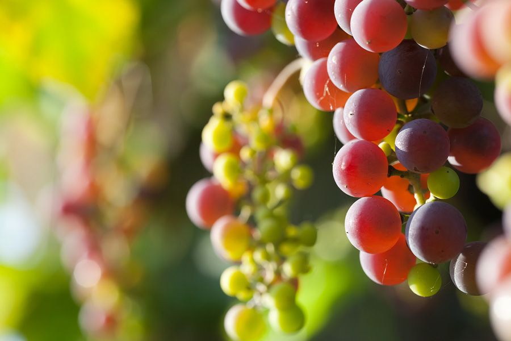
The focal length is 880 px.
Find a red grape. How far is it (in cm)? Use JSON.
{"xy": [389, 263], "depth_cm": 23.0}
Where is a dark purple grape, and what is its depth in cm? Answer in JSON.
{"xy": [436, 232], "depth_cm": 21.0}
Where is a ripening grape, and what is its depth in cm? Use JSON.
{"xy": [472, 48], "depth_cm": 17.9}
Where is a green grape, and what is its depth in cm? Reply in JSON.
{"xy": [431, 27], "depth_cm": 21.5}
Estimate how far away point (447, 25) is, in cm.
21.5
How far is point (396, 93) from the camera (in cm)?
22.2
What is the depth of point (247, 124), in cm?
29.4
